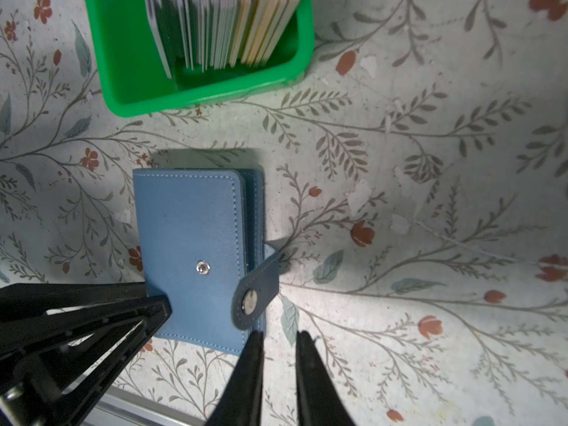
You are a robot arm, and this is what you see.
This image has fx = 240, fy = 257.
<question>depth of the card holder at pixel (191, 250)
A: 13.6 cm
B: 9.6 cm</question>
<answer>A</answer>
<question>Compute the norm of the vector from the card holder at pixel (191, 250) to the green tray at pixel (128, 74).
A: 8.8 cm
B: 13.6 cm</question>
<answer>A</answer>
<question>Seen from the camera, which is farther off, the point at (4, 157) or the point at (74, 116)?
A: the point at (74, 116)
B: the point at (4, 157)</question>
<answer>B</answer>
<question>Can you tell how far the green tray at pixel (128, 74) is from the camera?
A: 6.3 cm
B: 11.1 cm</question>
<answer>B</answer>
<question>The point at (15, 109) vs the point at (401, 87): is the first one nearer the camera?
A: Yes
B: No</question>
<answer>B</answer>
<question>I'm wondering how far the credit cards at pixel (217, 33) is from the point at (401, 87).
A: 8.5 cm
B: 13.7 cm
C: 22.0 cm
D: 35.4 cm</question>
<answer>A</answer>
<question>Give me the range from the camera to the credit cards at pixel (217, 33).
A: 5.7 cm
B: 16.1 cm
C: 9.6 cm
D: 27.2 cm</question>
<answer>C</answer>
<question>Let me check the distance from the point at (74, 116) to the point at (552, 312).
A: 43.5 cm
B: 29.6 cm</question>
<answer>B</answer>
